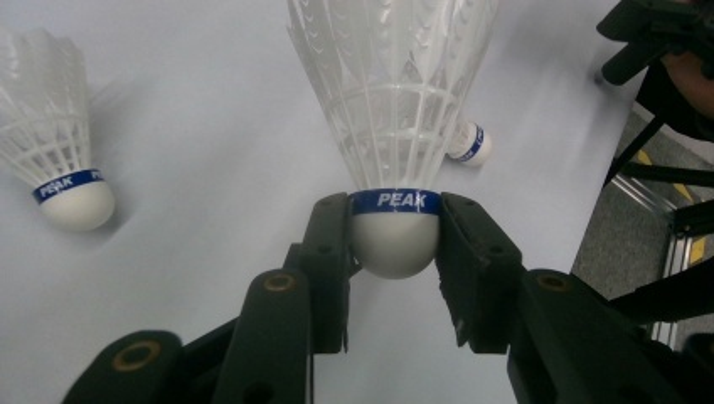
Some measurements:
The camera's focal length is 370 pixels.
Question: Estimate depth: point (63, 27). (Unit: centimetres)
Answer: That's 20.3 centimetres.

Question: Work out whether point (607, 285) or point (509, 53) is the more distant one.
Answer: point (607, 285)

Question: Judging from the image, how far is point (275, 357) from point (214, 342) (centimetres)?
Answer: Just about 2.0 centimetres.

Question: is point (447, 189) behind point (236, 283) depth-wise
Answer: Yes

Question: Guess how far point (275, 357) is from the lens. (Unit: centimetres)
Answer: Estimated at 5.3 centimetres.

Question: How far does the camera sit from point (214, 342) (centimetres)?
Answer: Looks like 6.7 centimetres.

